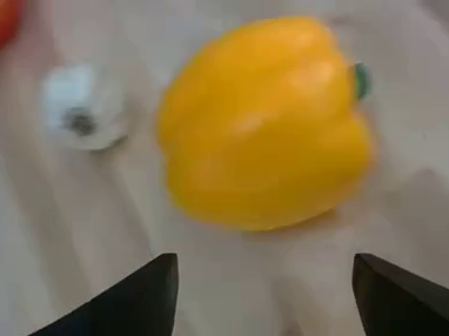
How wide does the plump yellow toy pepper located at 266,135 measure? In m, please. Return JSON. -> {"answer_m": 0.070}
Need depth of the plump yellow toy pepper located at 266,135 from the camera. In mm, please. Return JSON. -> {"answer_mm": 124}
